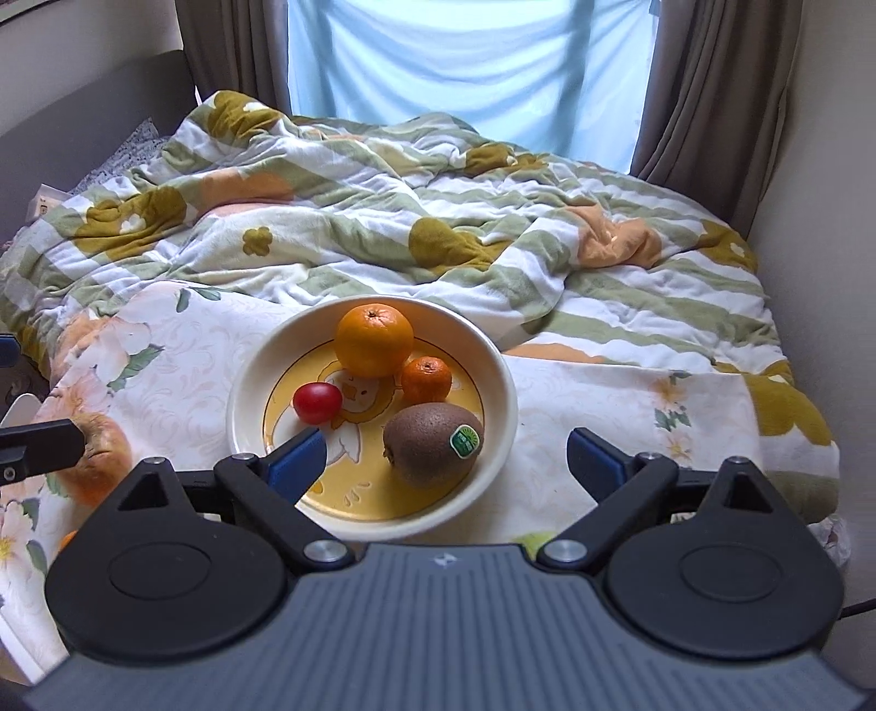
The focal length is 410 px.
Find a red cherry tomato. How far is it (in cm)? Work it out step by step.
Pixel: (317, 403)
Opposite edges: (309, 383), (327, 420)
Size in pixels = sqrt((327 - 309)**2 + (420 - 383)**2) = 41 px
Actual size ~ 2.8 cm
Distance from the camera = focal length * actual size / size in pixels = 410 * 2.8 / 41 = 28.0 cm
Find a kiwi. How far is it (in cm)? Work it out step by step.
Pixel: (433, 443)
Opposite edges: (384, 445), (482, 445)
Size in pixels = 482 - 384 = 98 px
Actual size ~ 5.8 cm
Distance from the camera = focal length * actual size / size in pixels = 410 * 5.8 / 98 = 24.3 cm
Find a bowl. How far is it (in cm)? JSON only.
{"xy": [360, 502], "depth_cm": 23.7}
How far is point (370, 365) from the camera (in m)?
0.281
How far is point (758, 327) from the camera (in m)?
0.610
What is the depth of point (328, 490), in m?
0.241
